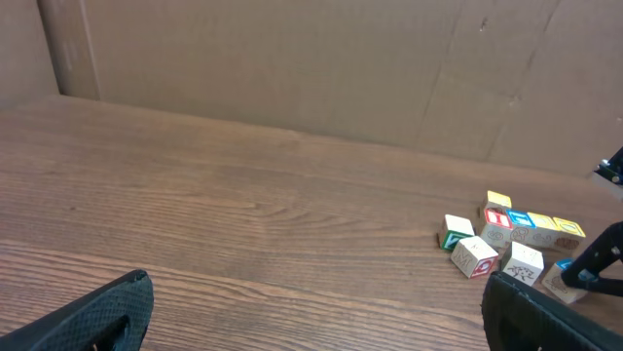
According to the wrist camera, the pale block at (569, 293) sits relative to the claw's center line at 0.181 m down.
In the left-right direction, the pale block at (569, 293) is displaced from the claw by 0.269 m right.
